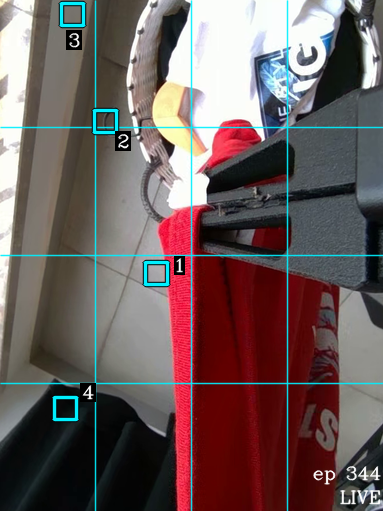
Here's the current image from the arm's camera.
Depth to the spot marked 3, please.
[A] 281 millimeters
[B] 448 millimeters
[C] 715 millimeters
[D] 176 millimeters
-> C
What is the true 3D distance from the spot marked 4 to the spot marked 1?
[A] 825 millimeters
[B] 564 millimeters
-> B
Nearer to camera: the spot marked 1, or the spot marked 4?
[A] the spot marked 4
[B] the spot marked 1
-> A
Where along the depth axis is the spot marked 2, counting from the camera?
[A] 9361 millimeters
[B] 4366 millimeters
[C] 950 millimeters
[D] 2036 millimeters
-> C
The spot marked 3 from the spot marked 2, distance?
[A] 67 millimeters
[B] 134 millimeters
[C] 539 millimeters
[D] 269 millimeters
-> D
